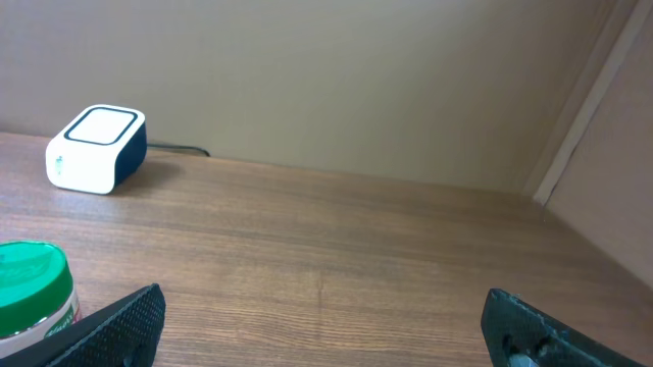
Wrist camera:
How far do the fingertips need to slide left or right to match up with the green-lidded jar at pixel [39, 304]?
left by 17.6 cm
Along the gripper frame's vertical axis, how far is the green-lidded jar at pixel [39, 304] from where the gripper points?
down by 8.2 cm
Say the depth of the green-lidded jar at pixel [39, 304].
20.3 cm
